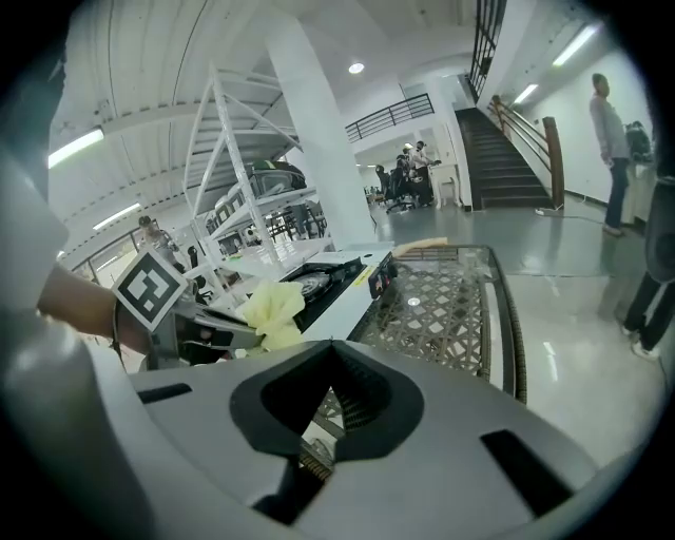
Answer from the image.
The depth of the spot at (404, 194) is 3.19 m.
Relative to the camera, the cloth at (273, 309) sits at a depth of 0.21 m.
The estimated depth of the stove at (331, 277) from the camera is 0.34 m.
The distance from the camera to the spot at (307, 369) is 0.08 m.
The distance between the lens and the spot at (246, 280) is 2.64 m.
